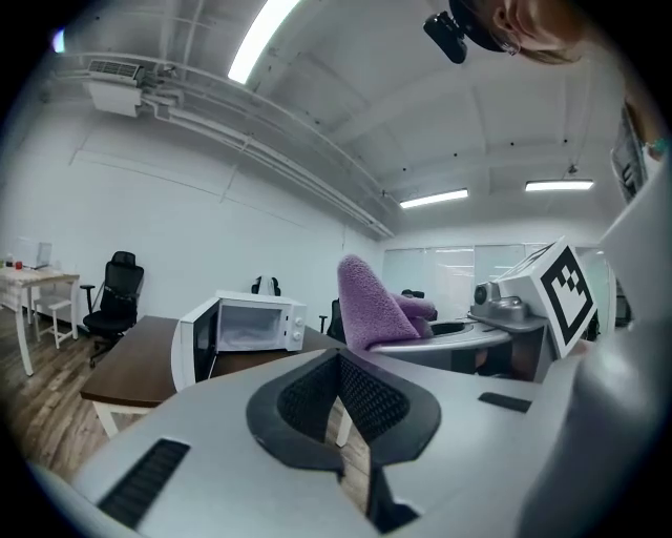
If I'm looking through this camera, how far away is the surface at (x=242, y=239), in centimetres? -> 211.7 centimetres
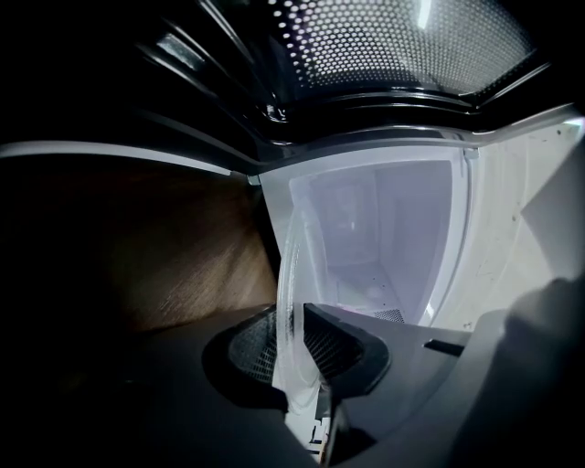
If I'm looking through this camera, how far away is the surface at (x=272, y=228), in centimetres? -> 15.8 centimetres
